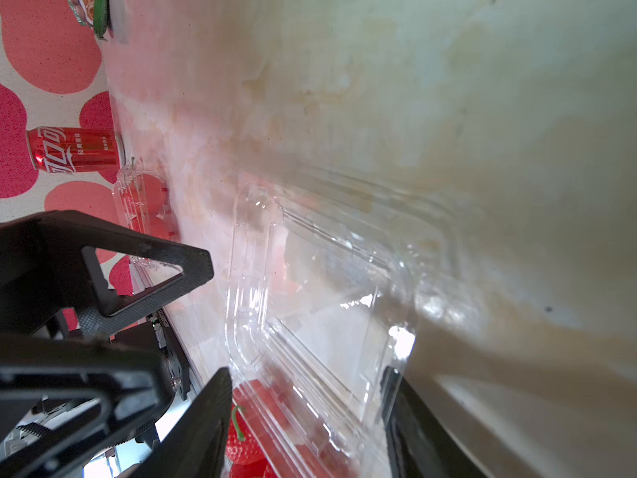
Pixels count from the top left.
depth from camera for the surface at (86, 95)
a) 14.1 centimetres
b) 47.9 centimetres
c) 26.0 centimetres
b) 47.9 centimetres
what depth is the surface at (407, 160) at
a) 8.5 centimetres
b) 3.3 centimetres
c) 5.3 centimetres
a) 8.5 centimetres
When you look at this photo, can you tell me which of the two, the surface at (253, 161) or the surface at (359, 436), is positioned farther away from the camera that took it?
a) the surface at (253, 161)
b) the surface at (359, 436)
a) the surface at (253, 161)
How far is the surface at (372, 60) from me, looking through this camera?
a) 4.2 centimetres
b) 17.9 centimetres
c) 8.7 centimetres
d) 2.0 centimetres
c) 8.7 centimetres
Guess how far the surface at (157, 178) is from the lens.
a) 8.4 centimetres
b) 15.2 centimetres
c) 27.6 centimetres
c) 27.6 centimetres
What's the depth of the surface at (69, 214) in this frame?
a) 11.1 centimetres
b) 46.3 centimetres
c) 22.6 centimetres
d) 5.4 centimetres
a) 11.1 centimetres
